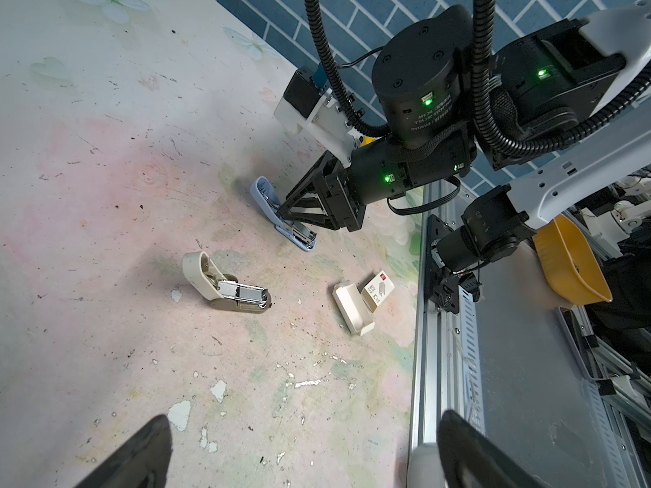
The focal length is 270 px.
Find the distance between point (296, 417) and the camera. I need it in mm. 260 millimeters
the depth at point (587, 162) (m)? 0.358 meters
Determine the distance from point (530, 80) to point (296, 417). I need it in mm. 326 millimeters
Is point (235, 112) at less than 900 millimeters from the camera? Yes
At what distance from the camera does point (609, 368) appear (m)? 0.680 meters
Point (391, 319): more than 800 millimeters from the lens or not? No
